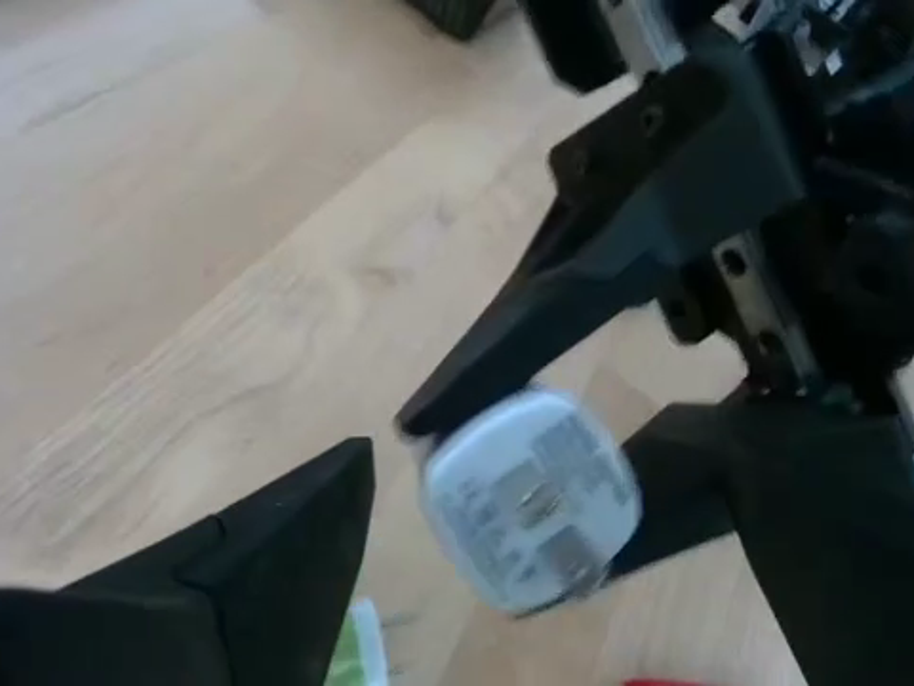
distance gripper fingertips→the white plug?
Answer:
1.9 centimetres
